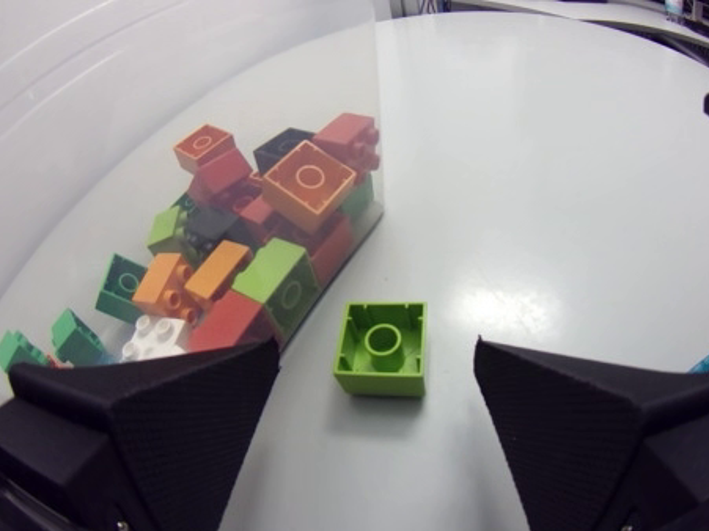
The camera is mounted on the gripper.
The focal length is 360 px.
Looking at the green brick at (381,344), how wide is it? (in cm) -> The width across the green brick at (381,344) works out to 3.2 cm.
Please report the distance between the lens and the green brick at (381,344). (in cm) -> The distance between the lens and the green brick at (381,344) is 13.4 cm.
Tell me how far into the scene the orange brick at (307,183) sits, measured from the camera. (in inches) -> The orange brick at (307,183) appears at a camera distance of 5.4 in.
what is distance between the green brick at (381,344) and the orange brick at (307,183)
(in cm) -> distance from the green brick at (381,344) to the orange brick at (307,183) is roughly 6.9 cm
